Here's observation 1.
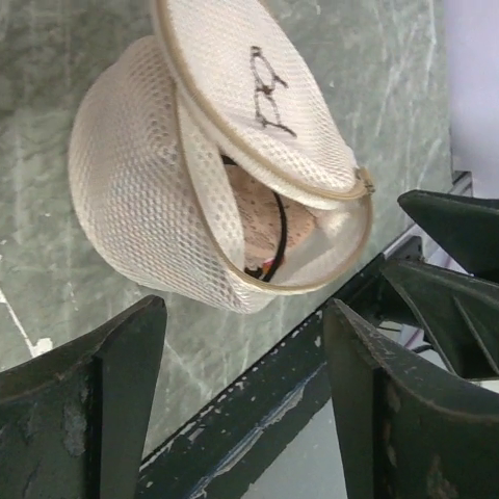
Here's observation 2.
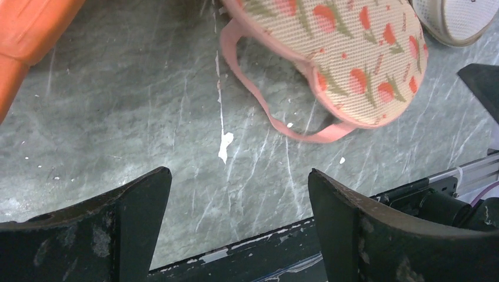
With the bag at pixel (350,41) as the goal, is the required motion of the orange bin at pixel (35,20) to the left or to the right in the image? Right.
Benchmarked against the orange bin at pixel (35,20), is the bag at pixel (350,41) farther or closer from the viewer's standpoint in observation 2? Farther.
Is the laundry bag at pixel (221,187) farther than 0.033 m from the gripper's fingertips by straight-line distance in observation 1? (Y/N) Y.
